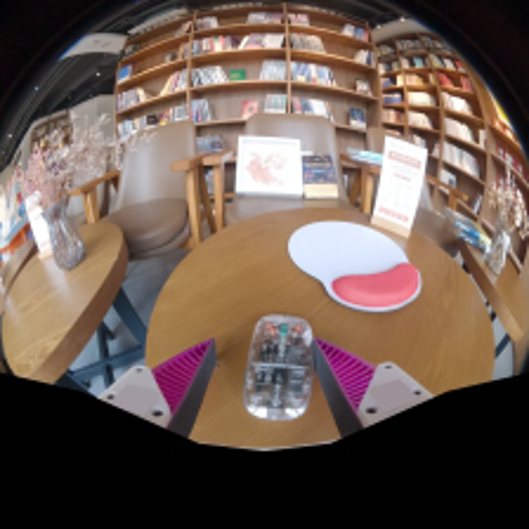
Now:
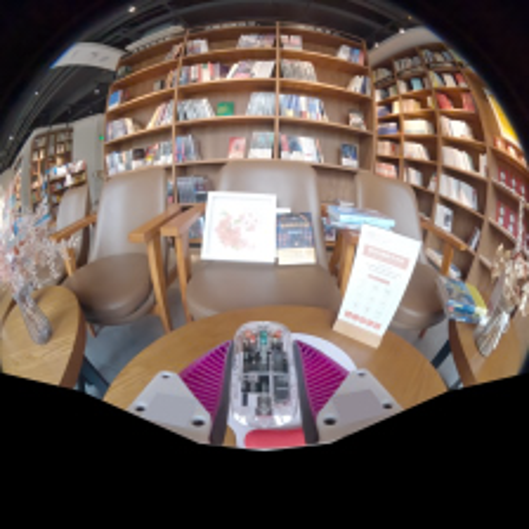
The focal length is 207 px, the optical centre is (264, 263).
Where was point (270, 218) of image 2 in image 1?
[296, 159]
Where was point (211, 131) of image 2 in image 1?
[224, 95]
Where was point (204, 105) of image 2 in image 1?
[217, 71]
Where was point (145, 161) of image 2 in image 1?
[159, 126]
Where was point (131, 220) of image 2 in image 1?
[159, 167]
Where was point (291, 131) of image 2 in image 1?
[302, 94]
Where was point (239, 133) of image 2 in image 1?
[252, 96]
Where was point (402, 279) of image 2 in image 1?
[419, 177]
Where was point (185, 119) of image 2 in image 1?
[199, 84]
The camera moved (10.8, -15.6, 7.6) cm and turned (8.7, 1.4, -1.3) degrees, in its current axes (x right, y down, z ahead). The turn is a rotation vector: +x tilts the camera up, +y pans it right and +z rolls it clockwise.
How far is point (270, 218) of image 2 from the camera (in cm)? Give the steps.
In image 1: (296, 159)
Lens distortion: too large to triangulate
Depth by eye ≈ 84.7 cm
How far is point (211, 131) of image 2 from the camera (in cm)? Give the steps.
In image 1: (224, 95)
Lens distortion: too large to triangulate
Depth by eye ≈ 163.4 cm
